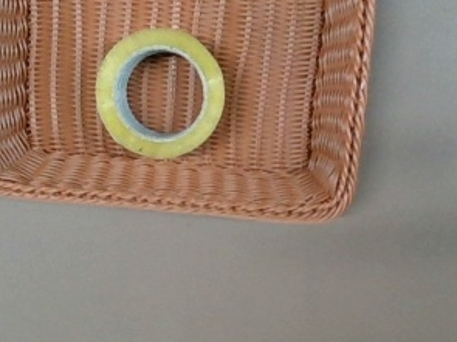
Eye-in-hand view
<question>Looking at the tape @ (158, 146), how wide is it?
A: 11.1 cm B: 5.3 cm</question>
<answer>A</answer>
